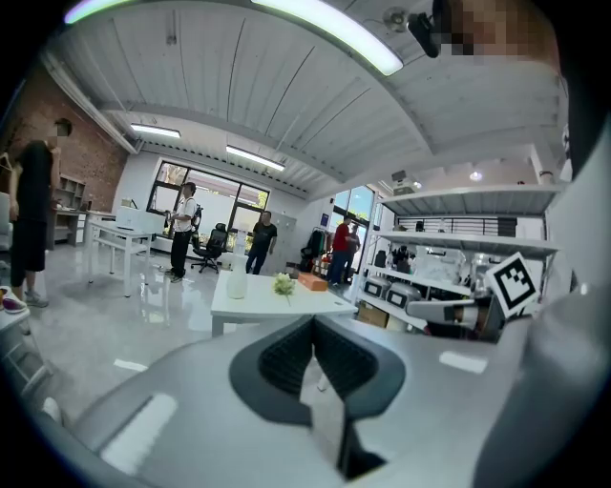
From the camera's point of view, is pixel [288, 224] or pixel [301, 117] farther away? -> pixel [288, 224]
Checking: how far is pixel [312, 225] from my camera right now? -> 4.93 m
Which is at less depth: pixel [374, 150] or pixel [187, 177]? -> pixel [374, 150]
Is pixel [305, 216] more remote from the camera than pixel [210, 186]? -> yes
